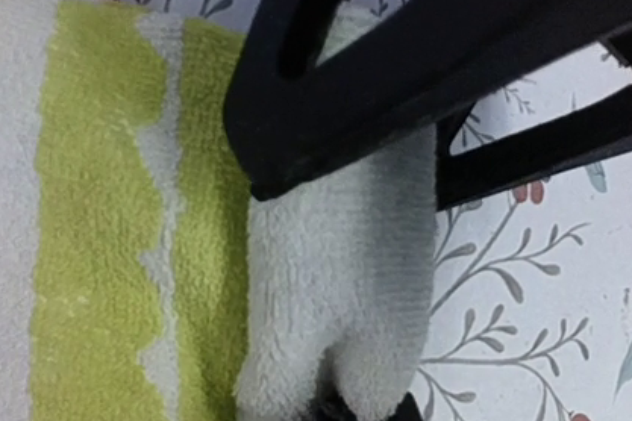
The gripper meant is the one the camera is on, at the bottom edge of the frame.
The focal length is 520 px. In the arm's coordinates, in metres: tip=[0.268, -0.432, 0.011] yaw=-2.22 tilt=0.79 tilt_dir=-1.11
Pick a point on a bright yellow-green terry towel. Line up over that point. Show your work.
Bright yellow-green terry towel: pixel (67, 193)
Going straight down, the gripper lands at: (343, 398)
Error right in the image ~ -0.059 m
Error up in the image ~ 0.040 m
Image right, in the arm's axes = (cos(yaw), sin(yaw)) = (cos(-2.22), sin(-2.22)) = (-0.605, -0.797)
Image up, in the arm's axes = (-sin(yaw), cos(yaw)) = (0.797, -0.605)
Move = error right * image right + error up * image up = -0.059 * (-0.605, -0.797) + 0.040 * (0.797, -0.605) = (0.068, 0.023) m
Target = tip + move = (0.268, -0.432) + (0.068, 0.023) = (0.336, -0.409) m
Length of the move = sqrt(0.068**2 + 0.023**2) = 0.072 m
Already lined up (within 0.02 m)? 0.072 >= 0.02, so no
